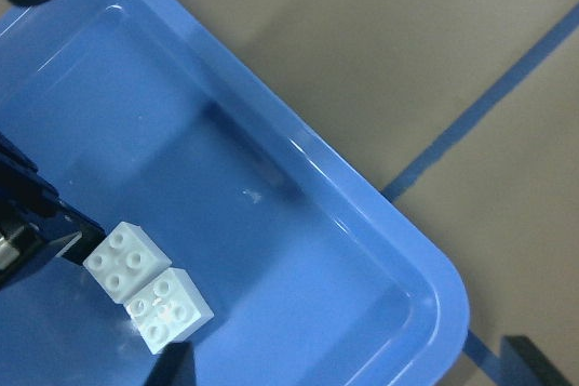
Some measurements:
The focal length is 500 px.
the block at (169, 309) - width: 0.035 m.
